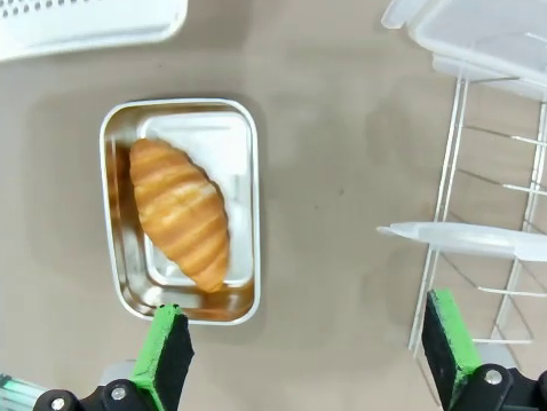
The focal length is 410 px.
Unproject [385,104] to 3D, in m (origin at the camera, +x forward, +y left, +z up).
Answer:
(0.339, -0.094, 0.086)

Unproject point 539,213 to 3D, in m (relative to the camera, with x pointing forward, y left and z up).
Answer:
(0.345, -0.254, -0.007)

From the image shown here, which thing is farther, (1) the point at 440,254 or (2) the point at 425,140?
(1) the point at 440,254

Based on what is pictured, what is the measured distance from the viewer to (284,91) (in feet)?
1.131

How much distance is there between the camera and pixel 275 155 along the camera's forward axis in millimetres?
359

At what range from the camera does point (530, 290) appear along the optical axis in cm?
36.4

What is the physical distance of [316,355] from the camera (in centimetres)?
40.3

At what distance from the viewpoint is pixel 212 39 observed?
1.113 feet

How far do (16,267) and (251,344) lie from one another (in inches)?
11.08

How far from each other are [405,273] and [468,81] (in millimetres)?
184

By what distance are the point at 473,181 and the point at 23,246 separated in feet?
1.529

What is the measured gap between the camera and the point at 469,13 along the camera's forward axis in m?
0.222

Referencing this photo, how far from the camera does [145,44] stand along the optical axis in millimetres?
344

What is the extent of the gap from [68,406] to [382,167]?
0.315 meters

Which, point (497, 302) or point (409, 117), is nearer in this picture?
point (409, 117)

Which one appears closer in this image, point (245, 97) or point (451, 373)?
point (451, 373)

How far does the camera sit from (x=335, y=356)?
1.319 feet
